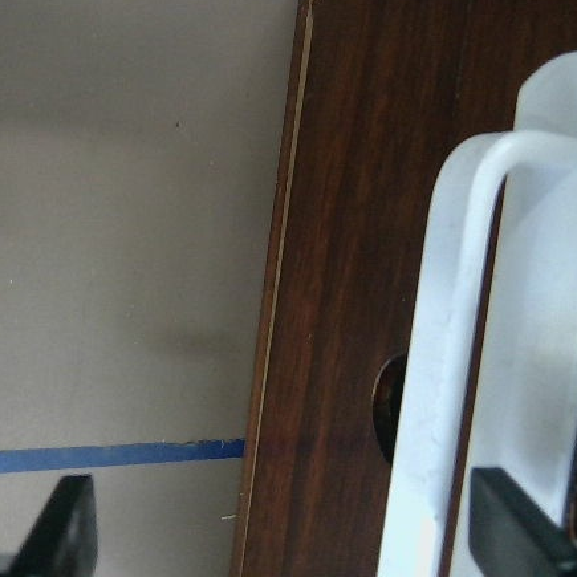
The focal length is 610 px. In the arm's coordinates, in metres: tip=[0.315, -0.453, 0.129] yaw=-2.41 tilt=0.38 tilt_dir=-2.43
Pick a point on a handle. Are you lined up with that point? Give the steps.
Handle: at (555, 159)
Where the gripper would land: (152, 360)
Error right in the picture ~ 0.055 m
Error up in the picture ~ 0.082 m
Picture right, in the arm's axes = (cos(yaw), sin(yaw)) = (cos(-2.41), sin(-2.41)) = (-0.744, -0.668)
Picture up, in the arm's axes = (-sin(yaw), cos(yaw)) = (0.668, -0.744)
Move = error right * picture right + error up * picture up = 0.055 * (-0.744, -0.668) + 0.082 * (0.668, -0.744) = (0.014, -0.098) m
Target = tip + move = (0.315, -0.453) + (0.014, -0.098) = (0.329, -0.551) m
Distance to move = sqrt(0.014**2 + (-0.098)**2) = 0.099 m
Lined up (within 0.02 m)? 0.099 >= 0.02, so no
